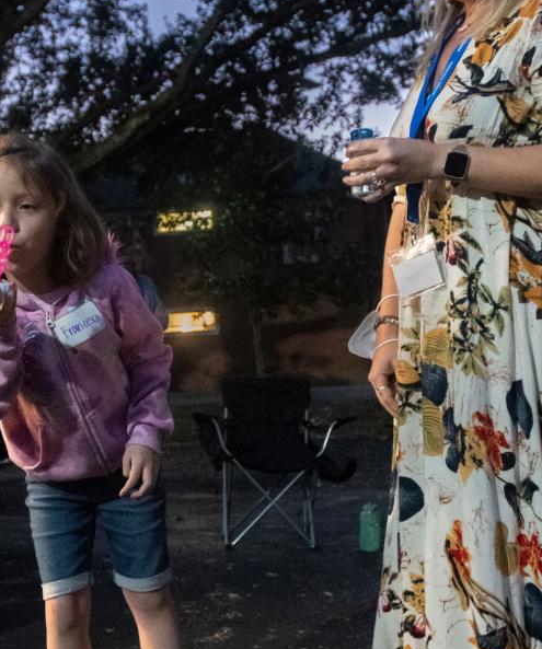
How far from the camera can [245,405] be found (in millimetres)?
6908

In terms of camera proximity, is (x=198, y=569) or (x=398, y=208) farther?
(x=198, y=569)

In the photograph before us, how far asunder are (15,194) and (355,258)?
1950 cm

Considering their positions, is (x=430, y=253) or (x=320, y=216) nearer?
(x=430, y=253)

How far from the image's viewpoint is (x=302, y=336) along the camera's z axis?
30.4 m

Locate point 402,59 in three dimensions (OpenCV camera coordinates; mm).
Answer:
(2011, -4088, 16007)

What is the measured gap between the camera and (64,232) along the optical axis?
7.70 feet

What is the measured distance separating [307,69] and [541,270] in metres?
14.0

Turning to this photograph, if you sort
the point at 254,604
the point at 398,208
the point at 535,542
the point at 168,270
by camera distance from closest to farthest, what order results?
1. the point at 535,542
2. the point at 398,208
3. the point at 254,604
4. the point at 168,270

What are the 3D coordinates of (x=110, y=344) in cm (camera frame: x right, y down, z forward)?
(-37, 4, 232)

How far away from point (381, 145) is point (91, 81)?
45.9 feet

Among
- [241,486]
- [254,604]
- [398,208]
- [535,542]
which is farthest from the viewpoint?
[241,486]

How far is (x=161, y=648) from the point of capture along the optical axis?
93.8 inches

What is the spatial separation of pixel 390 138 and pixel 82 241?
0.78 meters

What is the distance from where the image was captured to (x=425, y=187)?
2.20 meters

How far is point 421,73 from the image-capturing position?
233cm

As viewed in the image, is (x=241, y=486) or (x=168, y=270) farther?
(x=168, y=270)

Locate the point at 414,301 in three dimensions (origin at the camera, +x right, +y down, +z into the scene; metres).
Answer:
(0.30, -0.05, 2.21)

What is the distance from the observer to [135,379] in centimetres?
241

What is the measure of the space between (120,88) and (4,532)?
10.0 m

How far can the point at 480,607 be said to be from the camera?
79.8 inches

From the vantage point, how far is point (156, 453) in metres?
2.28

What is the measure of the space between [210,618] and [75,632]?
195 cm
